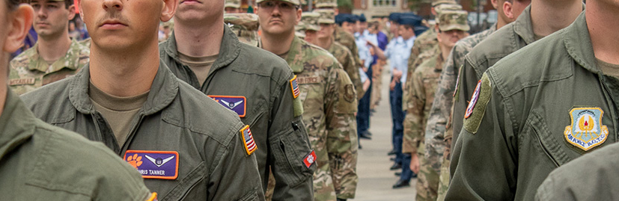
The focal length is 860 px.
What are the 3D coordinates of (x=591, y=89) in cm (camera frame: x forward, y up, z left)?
(291, 4, -94)

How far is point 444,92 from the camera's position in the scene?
5817mm

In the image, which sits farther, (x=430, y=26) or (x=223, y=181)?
(x=430, y=26)

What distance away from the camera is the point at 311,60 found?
655 cm

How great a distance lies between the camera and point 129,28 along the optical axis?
125 inches

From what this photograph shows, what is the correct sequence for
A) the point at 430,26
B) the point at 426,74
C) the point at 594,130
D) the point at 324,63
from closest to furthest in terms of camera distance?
the point at 594,130 → the point at 324,63 → the point at 426,74 → the point at 430,26

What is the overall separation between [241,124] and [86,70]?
2.08ft

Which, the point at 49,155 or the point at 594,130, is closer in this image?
the point at 49,155

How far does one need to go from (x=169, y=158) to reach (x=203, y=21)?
1721 millimetres

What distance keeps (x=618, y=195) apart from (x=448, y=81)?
390cm

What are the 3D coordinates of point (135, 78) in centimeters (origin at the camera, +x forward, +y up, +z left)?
(325, 9, 66)

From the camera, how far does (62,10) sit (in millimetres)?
6293

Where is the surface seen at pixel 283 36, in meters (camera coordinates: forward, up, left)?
(6.75, 0.51, 0.21)

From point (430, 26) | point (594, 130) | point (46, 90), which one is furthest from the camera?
point (430, 26)

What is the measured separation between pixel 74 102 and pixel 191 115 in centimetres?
44

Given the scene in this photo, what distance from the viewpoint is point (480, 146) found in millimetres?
2922

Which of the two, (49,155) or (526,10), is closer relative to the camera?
(49,155)

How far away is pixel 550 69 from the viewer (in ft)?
9.67

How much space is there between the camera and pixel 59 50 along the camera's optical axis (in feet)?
20.5

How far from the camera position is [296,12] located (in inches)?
267

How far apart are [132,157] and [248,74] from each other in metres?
1.48

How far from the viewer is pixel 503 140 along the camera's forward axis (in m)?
2.90

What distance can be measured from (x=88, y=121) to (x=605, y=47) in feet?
6.12
